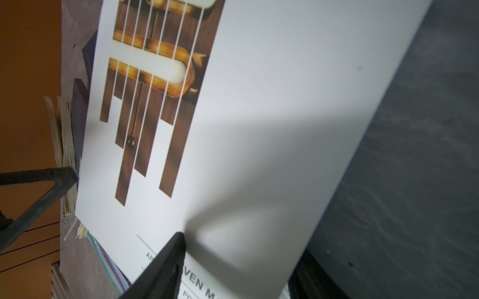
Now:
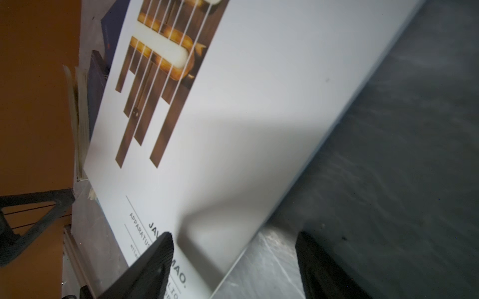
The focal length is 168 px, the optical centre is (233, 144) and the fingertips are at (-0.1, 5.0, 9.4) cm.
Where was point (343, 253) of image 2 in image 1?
[351, 280]
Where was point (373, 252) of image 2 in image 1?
[382, 278]
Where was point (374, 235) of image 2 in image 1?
[381, 259]
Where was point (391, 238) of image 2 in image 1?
[399, 262]
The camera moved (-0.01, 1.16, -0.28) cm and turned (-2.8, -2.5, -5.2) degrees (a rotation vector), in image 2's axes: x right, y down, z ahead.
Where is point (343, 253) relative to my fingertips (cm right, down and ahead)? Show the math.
Same point in image 1: (351, 280)
Lens distortion: small
Without the rotation = (351, 280) rotated by (2.8, 2.5, 5.2) degrees = (345, 281)
Disparity in y = 281 − 253 = 28 px
Pixels from centre = 281 − 144 = 137 px
Depth = (focal length × move down − pixels from centre × move ahead) / disparity = (168 × 1.16 − 137 × (-0.28)) / 28 = (194.88 − (-38.36)) / 28 = 233.24 / 28 = 8.3 cm
Right of the camera ≈ 5.4 cm
Down from the camera ≈ 5.0 cm
From the fingertips = (right, down, depth) − fingertips = (5.4, 5.0, 8.3) − (-0.1, 5.0, 9.4) = (5.5, 0.0, -1.1) cm
Between the fingers? no
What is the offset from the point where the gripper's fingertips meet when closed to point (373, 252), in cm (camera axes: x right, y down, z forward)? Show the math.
Same point in image 1: (382, 278)
Lens distortion: small
Without the rotation = (382, 278) rotated by (2.8, 2.5, 5.2) degrees = (377, 283)
Disparity in y = 283 − 252 = 31 px
Pixels from centre = 283 − 144 = 139 px
Depth = (focal length × move down − pixels from centre × move ahead) / disparity = (168 × 1.16 − 139 × (-0.28)) / 31 = (194.88 − (-38.92)) / 31 = 233.8 / 31 = 7.5 cm
Right of the camera ≈ 6.3 cm
Down from the camera ≈ 4.6 cm
From the fingertips = (right, down, depth) − fingertips = (6.3, 4.6, 7.5) − (-0.1, 5.0, 9.4) = (6.4, -0.4, -1.9) cm
Between the fingers? no
